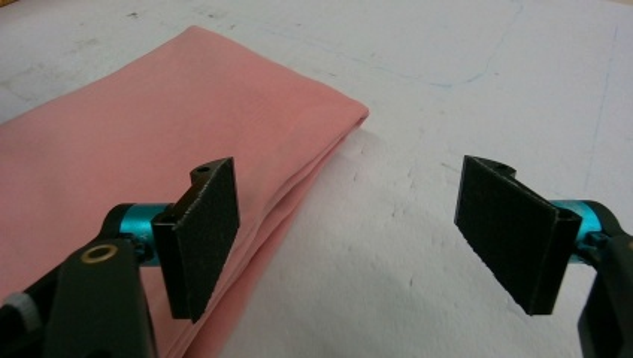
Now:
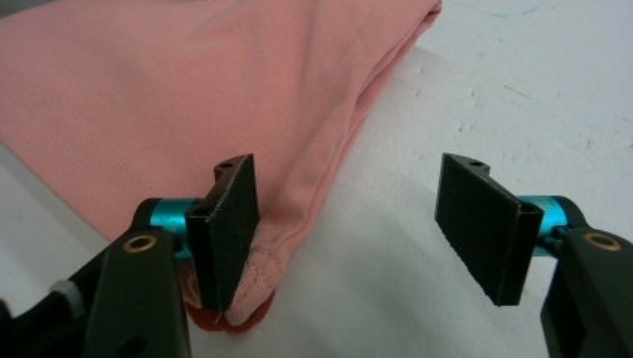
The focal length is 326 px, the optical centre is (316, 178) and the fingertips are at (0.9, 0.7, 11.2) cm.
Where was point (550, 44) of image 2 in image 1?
[490, 113]
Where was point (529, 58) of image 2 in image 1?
[468, 131]
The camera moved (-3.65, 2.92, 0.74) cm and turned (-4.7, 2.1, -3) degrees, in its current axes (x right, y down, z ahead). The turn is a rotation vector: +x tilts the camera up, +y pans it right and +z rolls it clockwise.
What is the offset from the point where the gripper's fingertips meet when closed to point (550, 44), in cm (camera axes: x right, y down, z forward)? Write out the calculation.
In image 1: (490, 113)
Lens distortion: small
With the camera's turn undone = (490, 113) rotated by (4.7, -2.1, 3) degrees = (482, 95)
Shift in x = 482 - 550 = -68 px
Pixels from centre = 482 - 316 = 166 px
Depth = (focal length * move right - pixels from centre * move ahead) / shift = (326 * (-3.65) - 166 * 0.74) / (-68) = (-1189.9 - 122.84) / (-68) = -1312.74 / (-68) = 19.3 cm
Right of the camera ≈ 14.0 cm
Down from the camera ≈ -8.1 cm
From the fingertips = (right, down, depth) - fingertips = (14.0, -8.1, 19.3) - (0.9, 0.7, 11.2) = (13.1, -8.8, 8.1) cm
If I closed now, would that point be between the fingertips? no
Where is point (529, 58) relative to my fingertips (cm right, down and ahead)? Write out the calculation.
In image 1: (468, 131)
Lens distortion: small
With the camera's turn undone = (468, 131) rotated by (4.7, -2.1, 3) degrees = (459, 112)
Shift in x = 459 - 529 = -70 px
Pixels from centre = 459 - 316 = 143 px
Depth = (focal length * move right - pixels from centre * move ahead) / shift = (326 * (-3.65) - 143 * 0.74) / (-70) = (-1189.9 - 105.82) / (-70) = -1295.72 / (-70) = 18.5 cm
Right of the camera ≈ 12.2 cm
Down from the camera ≈ -6.9 cm
From the fingertips = (right, down, depth) - fingertips = (12.2, -6.9, 18.5) - (0.9, 0.7, 11.2) = (11.3, -7.6, 7.3) cm
If I closed now, would that point be between the fingertips? no
